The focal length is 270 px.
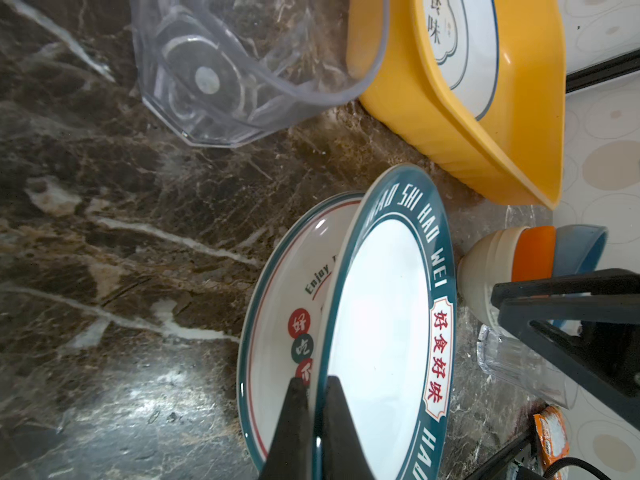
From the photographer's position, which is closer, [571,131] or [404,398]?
[404,398]

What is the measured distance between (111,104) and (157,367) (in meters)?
0.118

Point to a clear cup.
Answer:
(231,75)

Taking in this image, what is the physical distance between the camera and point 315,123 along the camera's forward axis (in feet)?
0.633

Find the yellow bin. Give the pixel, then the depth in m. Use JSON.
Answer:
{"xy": [451, 137], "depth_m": 0.212}

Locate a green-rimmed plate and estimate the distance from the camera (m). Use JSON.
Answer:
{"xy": [381, 332], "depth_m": 0.170}

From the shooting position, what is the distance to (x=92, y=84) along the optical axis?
0.115m

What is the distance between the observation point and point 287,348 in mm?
148

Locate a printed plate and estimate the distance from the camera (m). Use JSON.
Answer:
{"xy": [468, 54], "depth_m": 0.296}

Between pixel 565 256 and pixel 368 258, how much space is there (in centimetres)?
21.0

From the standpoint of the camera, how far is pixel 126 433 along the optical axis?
0.122 metres

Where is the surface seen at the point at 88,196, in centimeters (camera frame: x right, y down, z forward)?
(-10.1, -1.8, 11.4)

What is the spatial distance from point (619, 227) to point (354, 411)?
77.8cm

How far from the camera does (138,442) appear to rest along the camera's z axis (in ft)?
0.411

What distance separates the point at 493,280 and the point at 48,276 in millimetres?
331

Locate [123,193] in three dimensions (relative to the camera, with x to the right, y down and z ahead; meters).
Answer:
(-0.091, -0.020, 0.122)

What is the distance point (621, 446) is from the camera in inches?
21.57

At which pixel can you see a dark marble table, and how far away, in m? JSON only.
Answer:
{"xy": [77, 249], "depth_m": 0.112}

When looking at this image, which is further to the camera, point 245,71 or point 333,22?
point 333,22

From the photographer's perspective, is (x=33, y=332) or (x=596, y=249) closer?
(x=33, y=332)

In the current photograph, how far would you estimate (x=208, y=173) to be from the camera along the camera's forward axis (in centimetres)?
14.6

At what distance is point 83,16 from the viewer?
0.113 m
